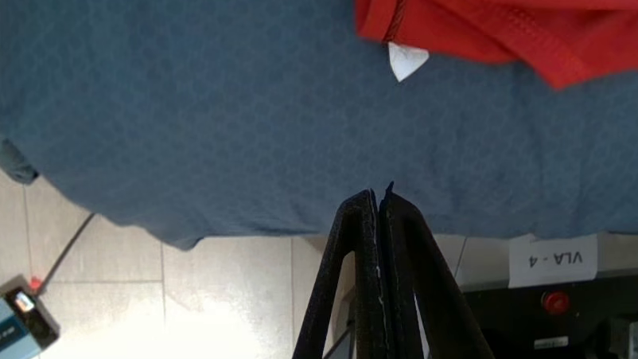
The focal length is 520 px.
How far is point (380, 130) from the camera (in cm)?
22.9
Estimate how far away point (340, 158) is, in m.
0.24
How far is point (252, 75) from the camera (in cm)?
21.4
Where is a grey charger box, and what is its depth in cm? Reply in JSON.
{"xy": [3, 329], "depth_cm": 80.5}
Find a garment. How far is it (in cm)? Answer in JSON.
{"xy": [594, 5], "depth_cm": 18.4}
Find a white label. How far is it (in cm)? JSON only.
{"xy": [555, 341], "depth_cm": 59.5}
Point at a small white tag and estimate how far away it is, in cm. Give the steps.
Location: (544, 260)
Opposite edges: (509, 262), (598, 260)
Span in pixels = √((598 - 509)² + (262 - 260)²) = 89 px
True span ≈ 10.0 cm
Depth = focal length · true span / span in pixels = 520 · 10.0 / 89 = 58.4 cm
